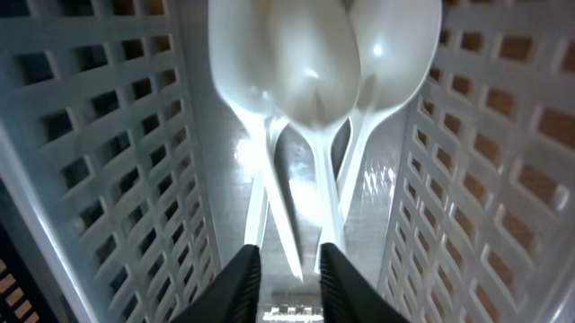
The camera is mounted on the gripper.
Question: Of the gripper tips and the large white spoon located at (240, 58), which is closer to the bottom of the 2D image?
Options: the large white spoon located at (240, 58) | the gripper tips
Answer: the gripper tips

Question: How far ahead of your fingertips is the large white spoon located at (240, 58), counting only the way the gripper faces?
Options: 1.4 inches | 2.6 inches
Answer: 1.4 inches

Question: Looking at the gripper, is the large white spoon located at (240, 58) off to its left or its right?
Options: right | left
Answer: left

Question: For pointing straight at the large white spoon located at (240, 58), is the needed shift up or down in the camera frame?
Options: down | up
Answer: up

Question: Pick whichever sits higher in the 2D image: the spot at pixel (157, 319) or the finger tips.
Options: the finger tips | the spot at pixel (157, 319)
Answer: the finger tips

